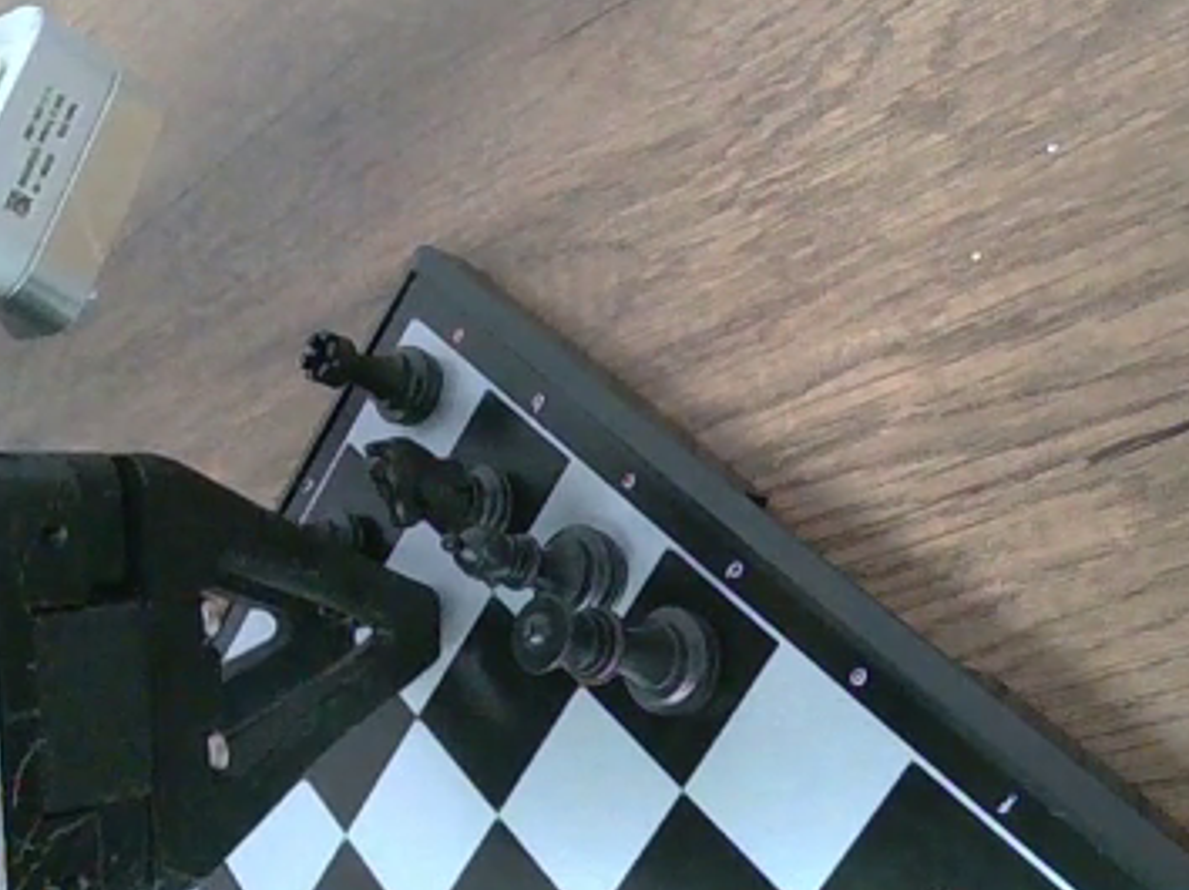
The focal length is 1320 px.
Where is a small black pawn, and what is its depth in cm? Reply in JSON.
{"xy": [401, 381], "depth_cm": 28.1}
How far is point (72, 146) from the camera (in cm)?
18.6
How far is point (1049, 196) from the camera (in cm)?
22.8
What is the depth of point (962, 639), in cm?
22.3
